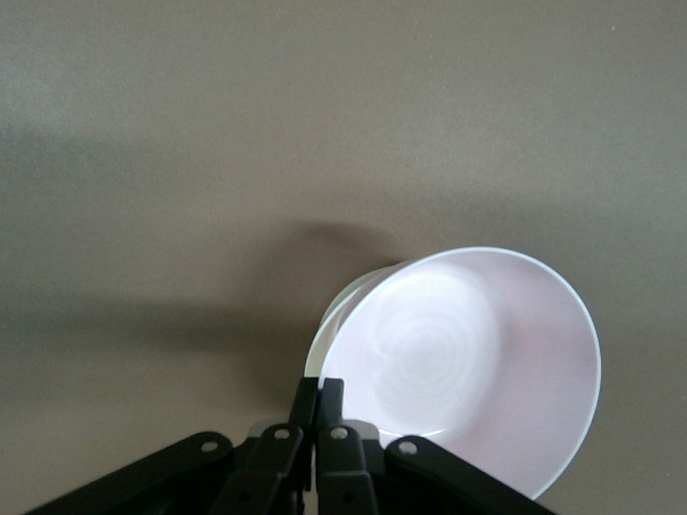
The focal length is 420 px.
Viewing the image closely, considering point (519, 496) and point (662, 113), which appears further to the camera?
point (662, 113)

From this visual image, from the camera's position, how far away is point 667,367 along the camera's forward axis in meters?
0.29

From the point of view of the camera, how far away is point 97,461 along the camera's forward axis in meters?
0.23

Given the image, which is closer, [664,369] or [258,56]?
[258,56]

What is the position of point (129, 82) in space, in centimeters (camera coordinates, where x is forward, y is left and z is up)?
(20.0, 10.5, 8.7)

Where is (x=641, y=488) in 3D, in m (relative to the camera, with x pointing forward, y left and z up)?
(0.306, -0.218, -0.168)

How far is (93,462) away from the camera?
0.769 ft

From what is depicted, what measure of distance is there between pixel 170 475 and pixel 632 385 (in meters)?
0.31

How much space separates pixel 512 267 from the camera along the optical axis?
0.572 feet

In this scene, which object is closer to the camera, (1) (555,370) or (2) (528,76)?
(1) (555,370)

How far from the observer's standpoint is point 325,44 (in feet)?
0.69

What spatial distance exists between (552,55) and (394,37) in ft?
0.30

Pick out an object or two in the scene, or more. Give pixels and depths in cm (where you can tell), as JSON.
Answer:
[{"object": "pink bowl", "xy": [483, 365], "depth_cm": 21.1}, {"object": "white bowl", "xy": [335, 322]}]

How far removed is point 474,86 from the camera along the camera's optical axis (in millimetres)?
228

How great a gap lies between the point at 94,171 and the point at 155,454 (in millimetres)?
156

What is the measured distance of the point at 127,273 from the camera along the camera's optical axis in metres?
0.22

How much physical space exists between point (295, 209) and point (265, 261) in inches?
1.29

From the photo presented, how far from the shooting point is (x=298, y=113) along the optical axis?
216mm
